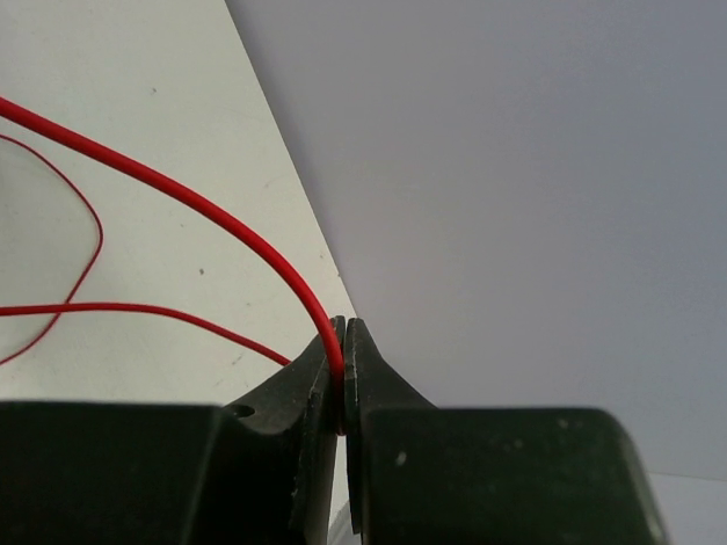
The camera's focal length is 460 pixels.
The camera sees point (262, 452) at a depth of 4 centimetres.
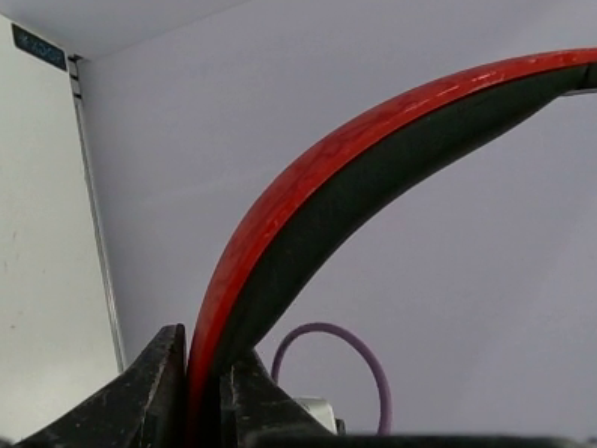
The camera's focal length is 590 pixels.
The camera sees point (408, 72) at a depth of 80 centimetres.
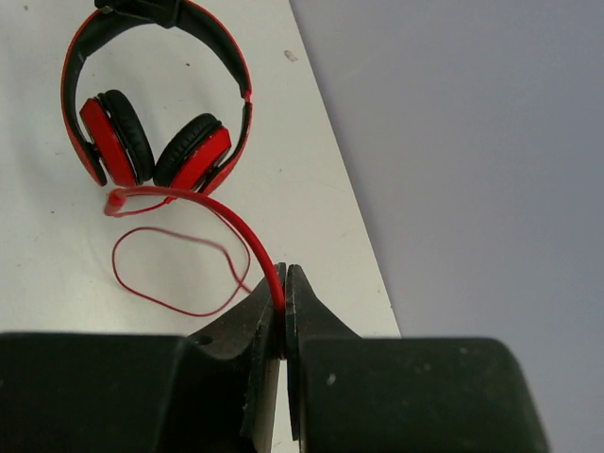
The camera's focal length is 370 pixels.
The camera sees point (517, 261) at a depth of 55 centimetres.
